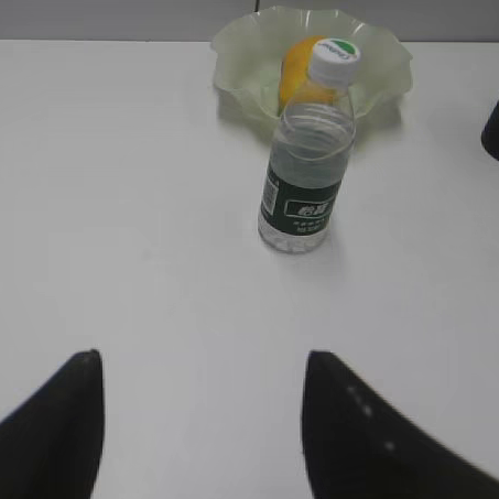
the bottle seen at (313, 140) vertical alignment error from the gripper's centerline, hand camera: Up: 0.9cm
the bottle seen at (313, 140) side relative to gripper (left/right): Right
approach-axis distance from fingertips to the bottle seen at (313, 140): 27.4cm
